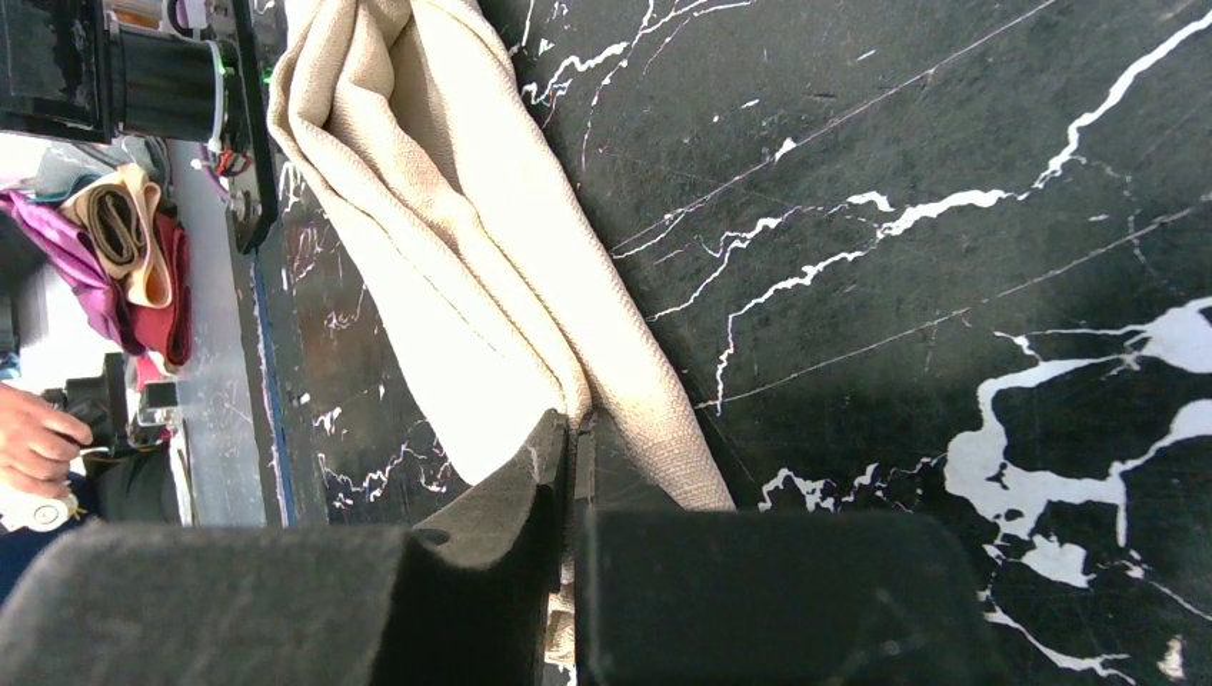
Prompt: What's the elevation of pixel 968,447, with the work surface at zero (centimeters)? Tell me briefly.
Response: Measured up from the work surface, pixel 968,447 is at 0.0 cm.

